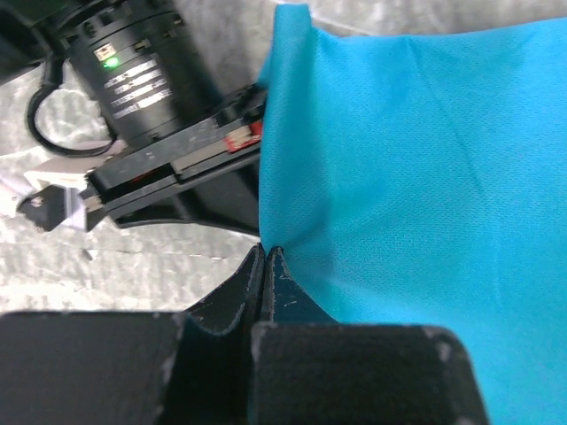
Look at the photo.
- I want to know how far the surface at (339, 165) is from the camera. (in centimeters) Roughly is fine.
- Somewhere near 17cm.
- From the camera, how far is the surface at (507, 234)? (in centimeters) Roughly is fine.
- 17cm from the camera.
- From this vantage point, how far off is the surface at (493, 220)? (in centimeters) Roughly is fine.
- 17cm or so.
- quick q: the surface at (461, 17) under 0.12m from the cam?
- Nope.
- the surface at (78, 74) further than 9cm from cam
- Yep.
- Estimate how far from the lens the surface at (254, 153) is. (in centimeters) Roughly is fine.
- The surface at (254, 153) sits about 16cm away.
